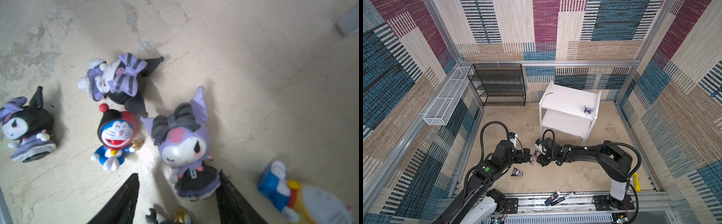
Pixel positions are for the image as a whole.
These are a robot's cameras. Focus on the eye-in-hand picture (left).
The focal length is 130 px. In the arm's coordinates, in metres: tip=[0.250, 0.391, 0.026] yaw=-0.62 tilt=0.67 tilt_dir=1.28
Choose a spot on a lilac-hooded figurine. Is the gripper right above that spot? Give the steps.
Lilac-hooded figurine: at (184, 143)
Going straight down, the gripper lands at: (175, 182)
Gap right in the image: about 0.010 m
Gap up in the image: about 0.028 m
Image right, in the arm's axes = (cos(yaw), sin(yaw)) = (cos(-0.62), sin(-0.62)) = (0.814, -0.581)
Image up, in the arm's axes = (-sin(yaw), cos(yaw)) = (0.581, 0.814)
Move = gap right * image right + gap up * image up = 0.010 * (0.814, -0.581) + 0.028 * (0.581, 0.814) = (0.024, 0.017) m
Target = tip + move = (0.250, 0.391) + (0.024, 0.017) = (0.274, 0.408) m
Length of the move = sqrt(0.024^2 + 0.017^2) = 0.029 m
Lined up (within 0.02 m)? 0.029 >= 0.02, so no
